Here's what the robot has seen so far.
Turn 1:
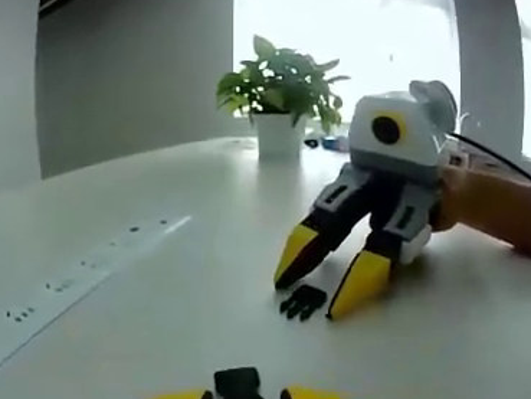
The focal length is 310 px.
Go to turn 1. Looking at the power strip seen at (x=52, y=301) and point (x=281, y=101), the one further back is point (x=281, y=101).
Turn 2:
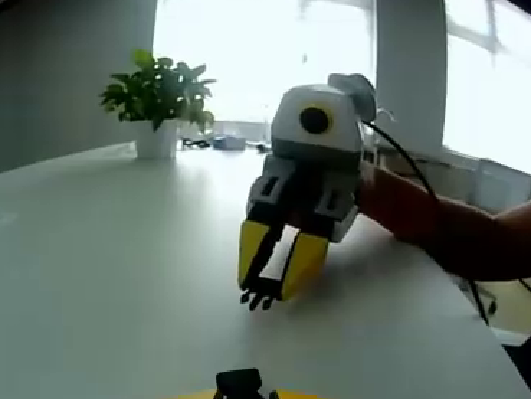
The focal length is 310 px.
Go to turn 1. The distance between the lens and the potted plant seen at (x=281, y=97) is 74 cm.
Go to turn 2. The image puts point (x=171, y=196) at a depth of 46 cm.
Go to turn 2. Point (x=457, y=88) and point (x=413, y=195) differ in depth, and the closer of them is point (x=413, y=195).
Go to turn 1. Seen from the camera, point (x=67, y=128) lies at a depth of 257 cm.
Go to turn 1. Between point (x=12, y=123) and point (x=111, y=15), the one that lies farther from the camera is point (x=111, y=15).
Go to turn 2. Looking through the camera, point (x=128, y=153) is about 107 cm away.
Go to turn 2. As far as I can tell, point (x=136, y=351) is 14 cm from the camera.
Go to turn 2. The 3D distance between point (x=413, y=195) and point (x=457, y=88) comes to 243 cm.
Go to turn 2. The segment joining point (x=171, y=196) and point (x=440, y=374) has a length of 43 cm.
